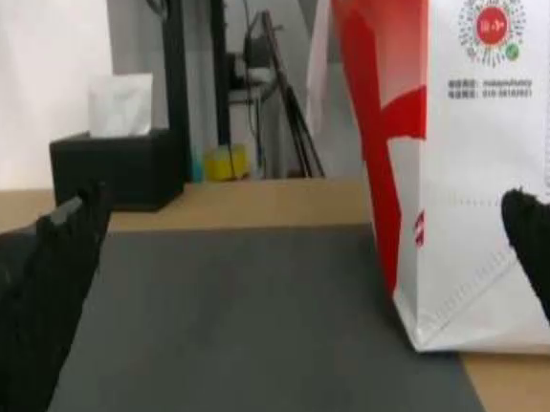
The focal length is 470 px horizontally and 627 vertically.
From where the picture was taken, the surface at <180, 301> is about 509 millimeters away.
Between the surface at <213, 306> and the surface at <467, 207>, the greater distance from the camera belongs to the surface at <213, 306>.
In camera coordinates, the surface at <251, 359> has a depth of 413 millimeters.
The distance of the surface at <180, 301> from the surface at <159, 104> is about 735 millimeters.
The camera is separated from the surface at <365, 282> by 526 millimeters.
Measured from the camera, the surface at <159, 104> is 1166 millimeters away.
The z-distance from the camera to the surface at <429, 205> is 372 millimeters.
